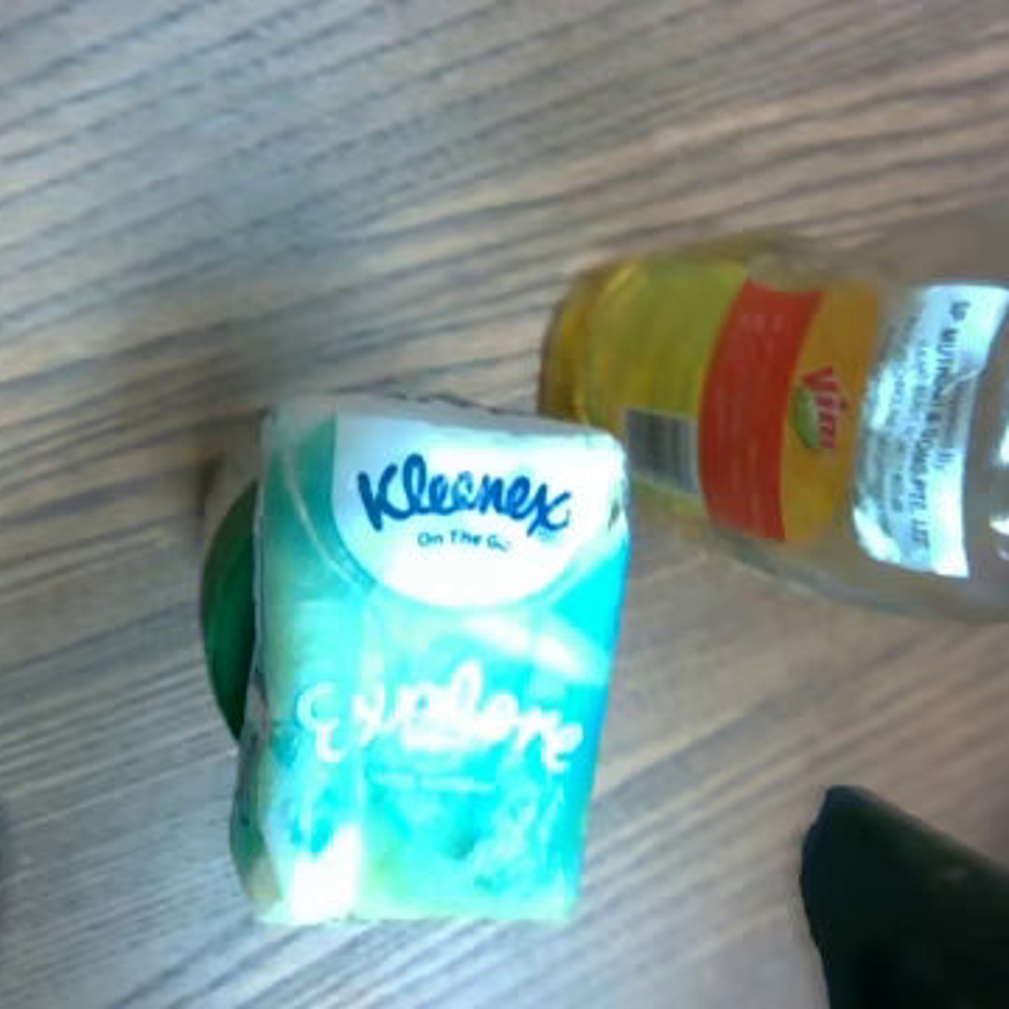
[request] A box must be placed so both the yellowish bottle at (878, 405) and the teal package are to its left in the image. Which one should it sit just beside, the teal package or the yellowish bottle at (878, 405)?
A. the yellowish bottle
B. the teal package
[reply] A. the yellowish bottle
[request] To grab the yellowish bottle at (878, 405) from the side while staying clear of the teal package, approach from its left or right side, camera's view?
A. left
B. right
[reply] B. right
